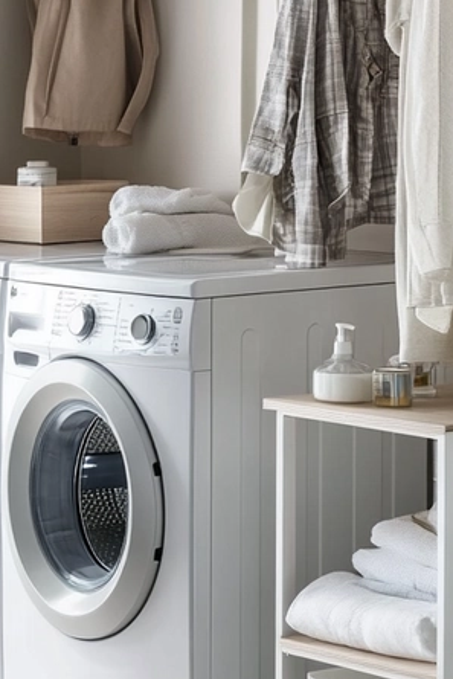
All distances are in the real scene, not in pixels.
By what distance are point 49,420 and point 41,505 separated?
15 cm

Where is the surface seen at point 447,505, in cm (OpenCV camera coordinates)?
(32, 24, 297)

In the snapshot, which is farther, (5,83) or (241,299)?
(5,83)

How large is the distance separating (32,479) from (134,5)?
1065mm

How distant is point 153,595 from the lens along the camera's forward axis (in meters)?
3.38

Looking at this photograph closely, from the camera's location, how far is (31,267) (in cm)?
359

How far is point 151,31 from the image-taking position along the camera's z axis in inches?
163

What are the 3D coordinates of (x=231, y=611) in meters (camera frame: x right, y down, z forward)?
(0.01, 0.44, 3.37)

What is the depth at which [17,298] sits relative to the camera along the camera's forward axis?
3.63 metres

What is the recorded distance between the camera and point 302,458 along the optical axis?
343 centimetres

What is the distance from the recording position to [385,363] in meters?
3.57

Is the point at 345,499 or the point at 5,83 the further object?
the point at 5,83

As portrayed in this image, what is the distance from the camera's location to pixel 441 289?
10.3 ft

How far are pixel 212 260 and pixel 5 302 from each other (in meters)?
0.38

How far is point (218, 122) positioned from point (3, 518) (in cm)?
92

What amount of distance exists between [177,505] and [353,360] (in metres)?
0.37

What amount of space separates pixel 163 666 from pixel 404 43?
108 cm

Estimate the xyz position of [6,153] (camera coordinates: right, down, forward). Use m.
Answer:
(-0.46, -0.39, 4.25)

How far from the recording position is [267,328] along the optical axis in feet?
11.1

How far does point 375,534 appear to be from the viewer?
10.7 ft

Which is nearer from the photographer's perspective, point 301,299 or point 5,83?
point 301,299
